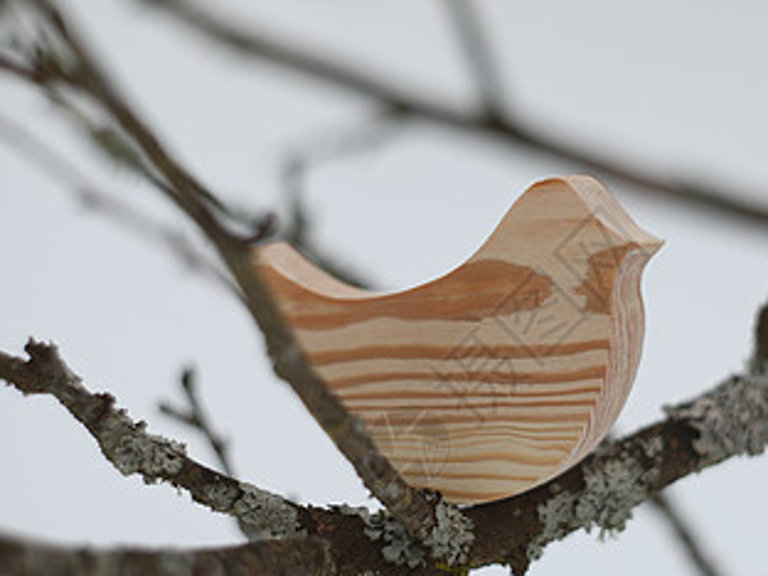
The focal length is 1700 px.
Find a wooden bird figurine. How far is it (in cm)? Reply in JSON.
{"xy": [486, 343], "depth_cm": 43.6}
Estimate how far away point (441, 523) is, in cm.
43.5
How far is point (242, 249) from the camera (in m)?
0.336
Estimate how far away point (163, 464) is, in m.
0.416
